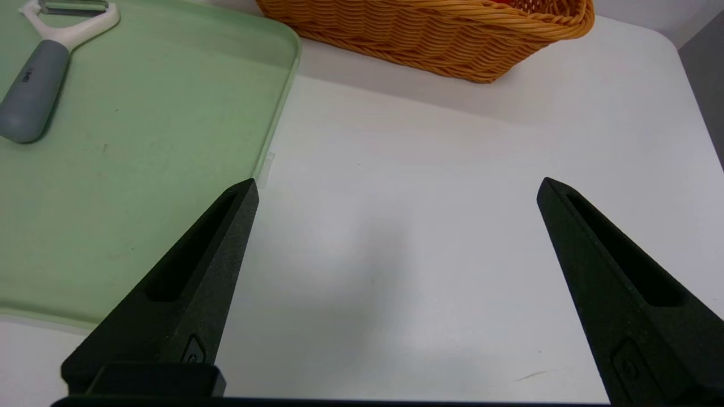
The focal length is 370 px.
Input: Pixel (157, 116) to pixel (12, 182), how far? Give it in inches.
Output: They're about 3.7in apart.
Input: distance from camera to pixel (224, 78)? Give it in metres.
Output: The depth is 0.294m.
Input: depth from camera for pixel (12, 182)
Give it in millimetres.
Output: The camera is 229mm from pixel (12, 182).
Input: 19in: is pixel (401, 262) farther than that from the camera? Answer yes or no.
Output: no
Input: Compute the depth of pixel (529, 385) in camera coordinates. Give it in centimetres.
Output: Depth: 22.2cm.
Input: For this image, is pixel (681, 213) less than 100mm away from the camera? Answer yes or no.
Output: no
